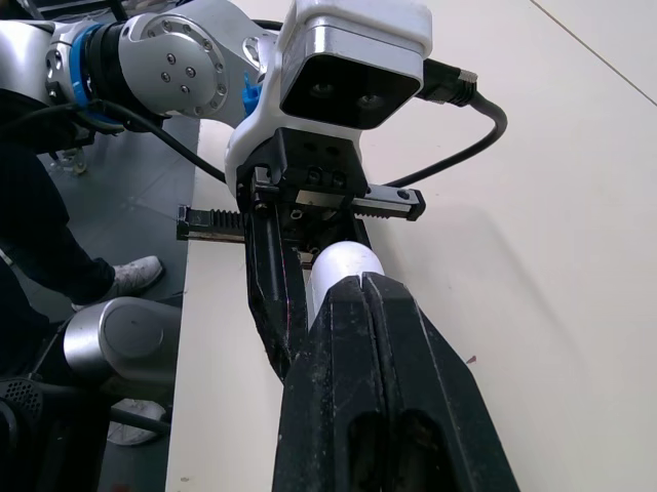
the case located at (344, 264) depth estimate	11.0 centimetres.
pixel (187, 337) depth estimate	24.8 centimetres.
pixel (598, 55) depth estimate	38.9 centimetres.
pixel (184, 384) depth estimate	23.0 centimetres.
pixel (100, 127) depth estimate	25.0 centimetres.
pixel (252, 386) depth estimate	22.5 centimetres.
